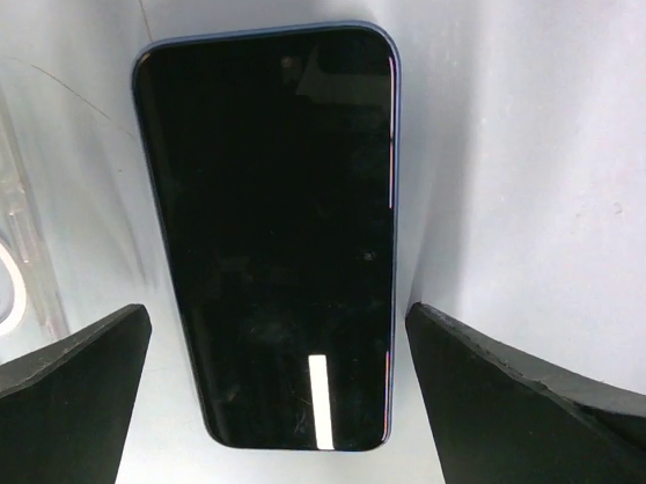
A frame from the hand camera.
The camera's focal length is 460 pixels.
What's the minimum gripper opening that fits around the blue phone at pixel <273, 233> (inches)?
2.8 inches
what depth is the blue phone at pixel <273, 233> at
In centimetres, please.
13.9 centimetres
